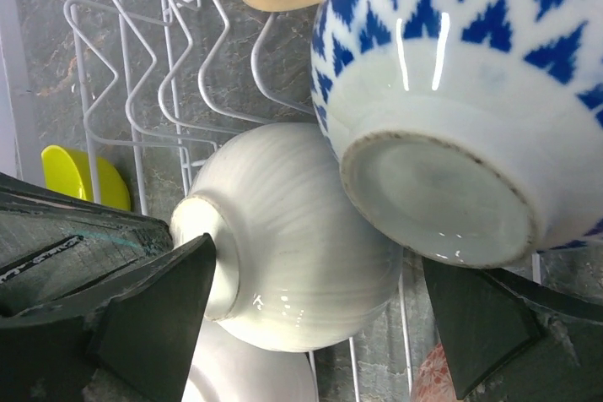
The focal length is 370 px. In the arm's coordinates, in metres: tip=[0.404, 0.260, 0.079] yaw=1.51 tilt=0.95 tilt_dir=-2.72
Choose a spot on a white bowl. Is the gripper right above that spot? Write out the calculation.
White bowl: pixel (307, 271)
Where the gripper would land: (318, 241)
Gap right in the picture ≈ 0.003 m
Gap up in the picture ≈ -0.010 m
Picture right, in the arm's axes = (cos(yaw), sin(yaw)) = (cos(1.51), sin(1.51)) = (0.061, 0.998)
Picture up, in the arm's axes = (-sin(yaw), cos(yaw)) = (-0.998, 0.061)
Move = gap right × picture right + gap up × picture up = 0.003 × (0.061, 0.998) + (-0.010) × (-0.998, 0.061) = (0.010, 0.002) m
New position = tip + move = (0.404, 0.260) + (0.010, 0.002) = (0.414, 0.262) m
Length of the move = √(0.010² + 0.002²) = 0.010 m
Lined up (within 0.02 m)? 0.010 < 0.02, so yes
